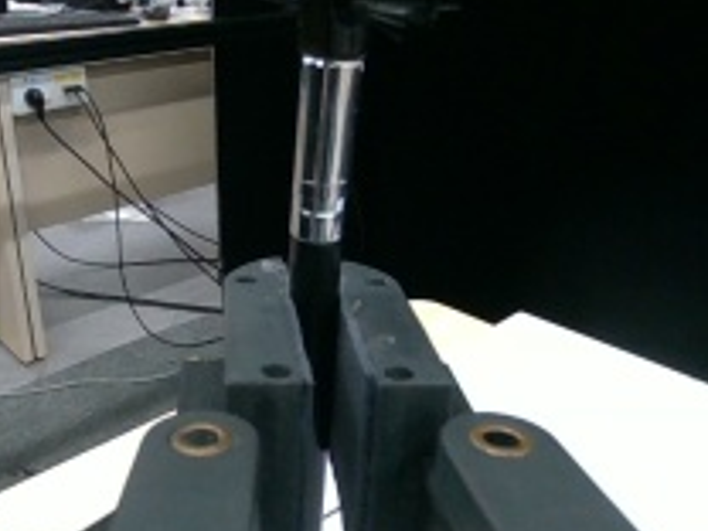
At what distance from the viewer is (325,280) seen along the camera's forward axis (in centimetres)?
9.8

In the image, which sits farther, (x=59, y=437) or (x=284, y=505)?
(x=59, y=437)

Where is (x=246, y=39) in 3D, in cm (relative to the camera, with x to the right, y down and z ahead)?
(-17.6, -36.7, 119.0)

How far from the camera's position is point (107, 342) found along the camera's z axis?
169.7 cm

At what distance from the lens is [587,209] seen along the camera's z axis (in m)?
1.045

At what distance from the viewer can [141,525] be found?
5.6 centimetres

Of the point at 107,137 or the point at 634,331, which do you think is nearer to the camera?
the point at 634,331

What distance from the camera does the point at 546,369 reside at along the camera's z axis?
0.521 m

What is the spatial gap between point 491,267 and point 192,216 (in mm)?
1109

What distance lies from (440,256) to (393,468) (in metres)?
1.173

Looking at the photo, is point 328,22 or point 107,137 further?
point 107,137

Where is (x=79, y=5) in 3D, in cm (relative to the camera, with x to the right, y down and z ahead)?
(-62.5, -59.6, 161.7)

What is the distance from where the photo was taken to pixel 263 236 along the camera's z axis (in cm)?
144.5

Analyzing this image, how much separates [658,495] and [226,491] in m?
0.410

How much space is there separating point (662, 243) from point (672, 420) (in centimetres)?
55.8

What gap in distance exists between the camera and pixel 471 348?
538 mm

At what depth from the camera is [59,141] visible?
1.440 meters
